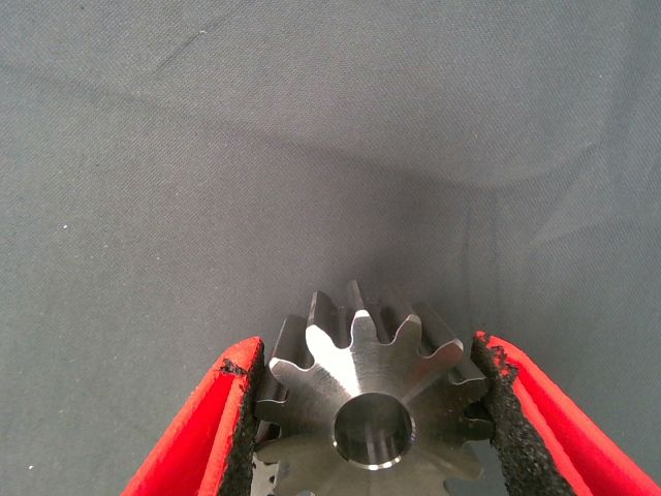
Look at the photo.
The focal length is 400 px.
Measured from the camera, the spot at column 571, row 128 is 0.148 m away.
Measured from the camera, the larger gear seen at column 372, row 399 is 0.081 m away.
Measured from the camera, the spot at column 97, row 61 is 0.121 m away.
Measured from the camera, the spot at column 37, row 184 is 0.126 m away.
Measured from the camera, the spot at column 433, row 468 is 0.079 m away.
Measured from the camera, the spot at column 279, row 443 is 0.078 m away.
